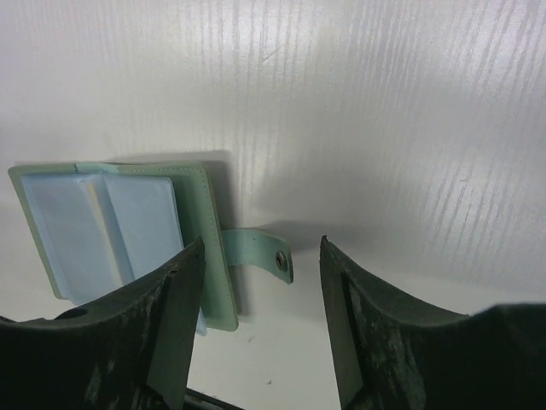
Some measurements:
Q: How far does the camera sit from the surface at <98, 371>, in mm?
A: About 61 mm
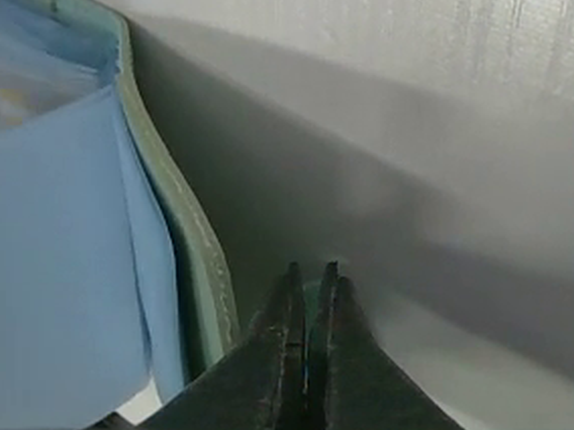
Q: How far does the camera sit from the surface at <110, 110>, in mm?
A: About 154 mm
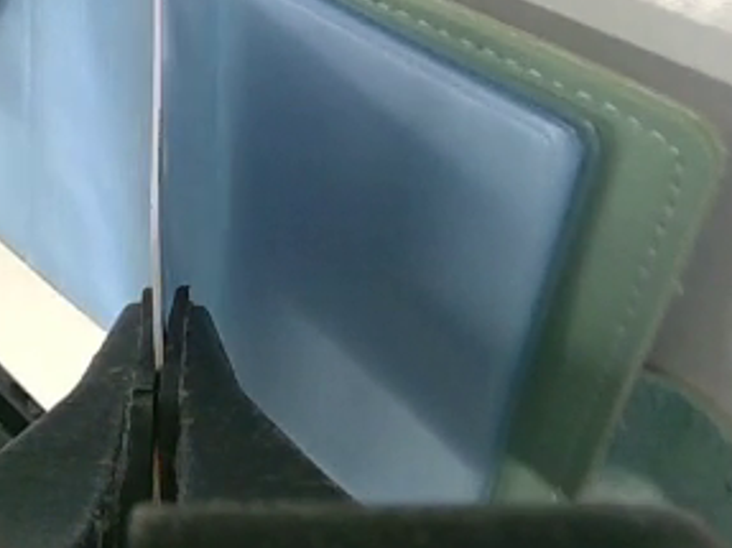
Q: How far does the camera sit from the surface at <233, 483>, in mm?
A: About 83 mm
